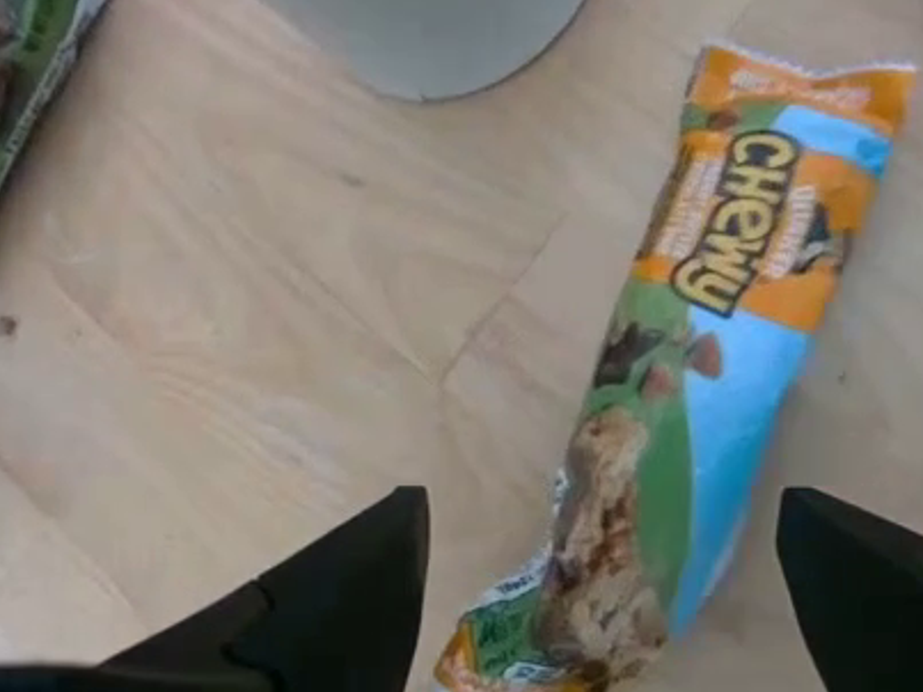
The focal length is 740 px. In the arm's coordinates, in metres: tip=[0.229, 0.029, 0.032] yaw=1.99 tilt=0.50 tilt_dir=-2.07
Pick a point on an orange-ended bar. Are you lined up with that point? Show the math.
Orange-ended bar: pixel (688, 374)
Going straight down, the gripper lands at: (628, 501)
Gap right in the picture ≈ 0.010 m
Gap up in the picture ≈ 0.022 m
Picture right, in the arm's axes = (cos(yaw), sin(yaw)) = (cos(1.99), sin(1.99)) = (-0.407, 0.913)
Picture up, in the arm's axes = (-sin(yaw), cos(yaw)) = (-0.913, -0.407)
Move = gap right × picture right + gap up × picture up = 0.010 × (-0.407, 0.913) + 0.022 × (-0.913, -0.407) = (-0.024, 0.000) m
New position = tip + move = (0.229, 0.029) + (-0.024, 0.000) = (0.205, 0.029) m
Distance to move = √((-0.024)² + 0.000²) = 0.024 m
Lined up (within 0.02 m)? 0.024 ≥ 0.02, so no
